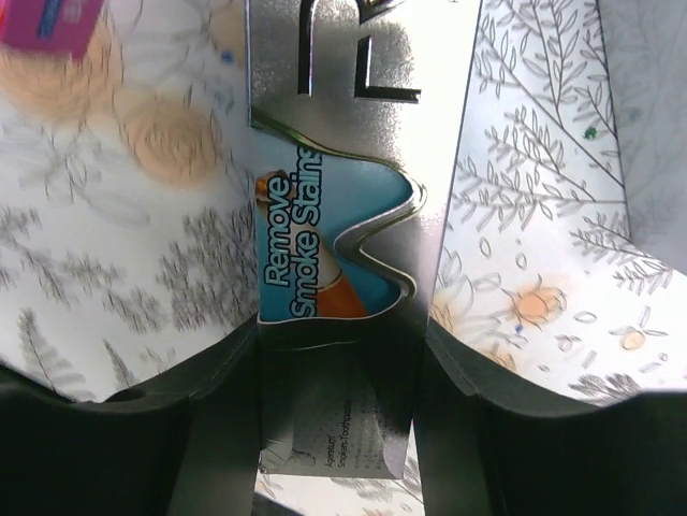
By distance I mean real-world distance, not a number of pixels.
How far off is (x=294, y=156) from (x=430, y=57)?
0.117 ft

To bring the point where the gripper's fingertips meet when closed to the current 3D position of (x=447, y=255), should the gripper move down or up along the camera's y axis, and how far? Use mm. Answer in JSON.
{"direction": "up", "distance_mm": 22}

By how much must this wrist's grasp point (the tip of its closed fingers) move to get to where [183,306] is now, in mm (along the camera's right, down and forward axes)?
(-58, -3, 7)

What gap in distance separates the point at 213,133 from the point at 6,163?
0.219ft

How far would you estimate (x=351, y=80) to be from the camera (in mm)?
89

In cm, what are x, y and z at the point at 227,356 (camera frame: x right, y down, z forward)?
(-2.7, 2.1, 9.7)

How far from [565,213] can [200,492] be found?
14.0 cm

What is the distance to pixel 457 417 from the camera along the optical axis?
7.6 cm

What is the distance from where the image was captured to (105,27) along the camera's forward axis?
118mm

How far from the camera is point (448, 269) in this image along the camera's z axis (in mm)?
155

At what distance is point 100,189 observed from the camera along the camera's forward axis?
0.137 meters

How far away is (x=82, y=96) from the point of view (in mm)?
125

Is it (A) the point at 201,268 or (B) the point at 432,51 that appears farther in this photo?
(A) the point at 201,268

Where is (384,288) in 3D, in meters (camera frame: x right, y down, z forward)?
(0.010, 0.006, 0.106)

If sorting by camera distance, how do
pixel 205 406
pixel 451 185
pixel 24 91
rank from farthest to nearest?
pixel 24 91
pixel 451 185
pixel 205 406

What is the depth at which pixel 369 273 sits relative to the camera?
10.5 cm

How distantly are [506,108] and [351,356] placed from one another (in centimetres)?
9.1

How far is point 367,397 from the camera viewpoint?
0.387 feet

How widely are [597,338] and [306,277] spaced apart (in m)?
0.133

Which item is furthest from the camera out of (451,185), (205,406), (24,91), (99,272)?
(99,272)

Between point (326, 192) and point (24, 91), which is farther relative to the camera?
point (24, 91)

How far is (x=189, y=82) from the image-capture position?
4.92 inches

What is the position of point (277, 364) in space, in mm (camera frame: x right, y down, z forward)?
(-18, 28, 114)

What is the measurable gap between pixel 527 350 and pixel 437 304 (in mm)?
46

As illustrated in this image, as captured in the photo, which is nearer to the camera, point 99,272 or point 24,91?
point 24,91

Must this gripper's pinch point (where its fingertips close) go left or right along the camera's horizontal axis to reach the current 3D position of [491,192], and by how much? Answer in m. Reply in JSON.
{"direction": "right", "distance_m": 0.052}

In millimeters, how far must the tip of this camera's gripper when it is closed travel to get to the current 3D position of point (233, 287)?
40
